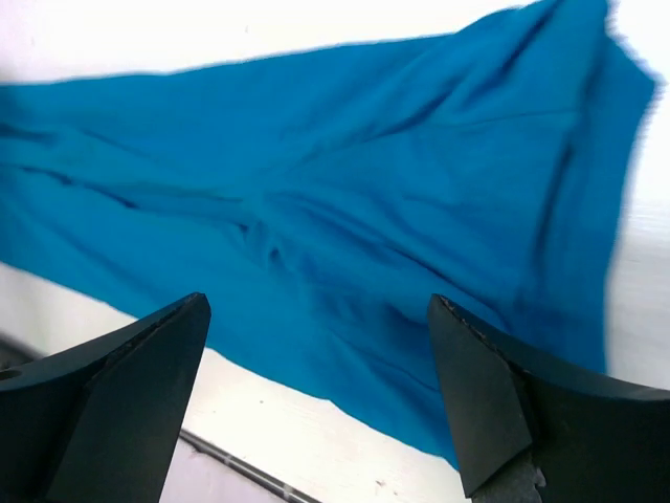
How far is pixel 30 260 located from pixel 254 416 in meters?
0.332

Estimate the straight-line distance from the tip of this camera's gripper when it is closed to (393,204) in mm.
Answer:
109

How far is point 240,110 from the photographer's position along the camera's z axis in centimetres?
27.5

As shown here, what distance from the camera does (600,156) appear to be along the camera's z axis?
186 millimetres

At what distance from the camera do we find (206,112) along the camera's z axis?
290 mm

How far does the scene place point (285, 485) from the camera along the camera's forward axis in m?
0.337

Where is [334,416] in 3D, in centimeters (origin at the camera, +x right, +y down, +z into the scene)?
(-0.1, 11.5, 29.6)

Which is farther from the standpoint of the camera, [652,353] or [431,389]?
[431,389]

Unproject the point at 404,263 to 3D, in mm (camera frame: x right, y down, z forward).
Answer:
(41, 3, 243)

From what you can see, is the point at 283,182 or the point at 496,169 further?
the point at 283,182

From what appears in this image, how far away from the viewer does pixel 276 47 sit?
25.6cm

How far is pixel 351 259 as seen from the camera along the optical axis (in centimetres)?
25.8

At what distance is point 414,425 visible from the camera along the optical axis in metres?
0.262

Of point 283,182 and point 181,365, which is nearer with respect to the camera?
point 181,365

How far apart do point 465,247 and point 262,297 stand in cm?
15.0

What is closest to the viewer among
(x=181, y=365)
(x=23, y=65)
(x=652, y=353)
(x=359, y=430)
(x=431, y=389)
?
(x=181, y=365)

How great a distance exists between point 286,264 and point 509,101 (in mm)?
166

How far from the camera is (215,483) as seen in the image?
375mm

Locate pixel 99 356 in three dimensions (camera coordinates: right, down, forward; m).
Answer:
(-0.050, 0.021, 0.086)

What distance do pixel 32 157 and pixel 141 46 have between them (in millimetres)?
196

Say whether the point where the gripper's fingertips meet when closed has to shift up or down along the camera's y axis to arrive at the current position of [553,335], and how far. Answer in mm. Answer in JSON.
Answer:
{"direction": "down", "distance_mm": 24}

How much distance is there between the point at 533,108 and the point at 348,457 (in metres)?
0.255

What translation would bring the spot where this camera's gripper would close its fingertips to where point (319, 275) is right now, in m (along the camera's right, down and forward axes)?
(-0.004, -0.005, 0.123)

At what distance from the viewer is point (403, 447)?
0.273 m

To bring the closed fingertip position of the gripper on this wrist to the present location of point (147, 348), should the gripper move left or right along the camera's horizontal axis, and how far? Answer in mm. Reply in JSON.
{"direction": "left", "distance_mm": 40}

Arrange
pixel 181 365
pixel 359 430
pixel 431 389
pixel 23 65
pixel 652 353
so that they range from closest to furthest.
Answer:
1. pixel 181 365
2. pixel 652 353
3. pixel 431 389
4. pixel 359 430
5. pixel 23 65

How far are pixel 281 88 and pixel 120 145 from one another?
0.170 metres
